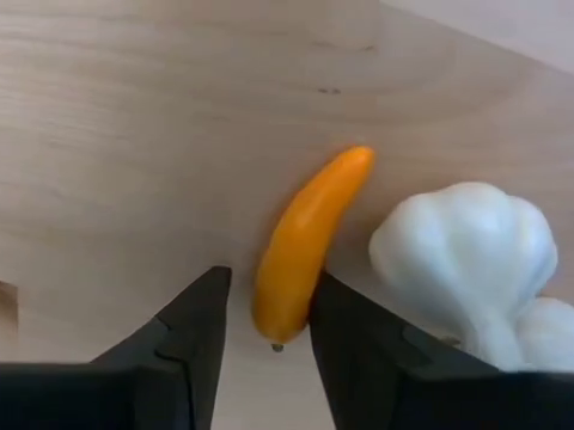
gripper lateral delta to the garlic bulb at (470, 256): 3.6 centimetres right
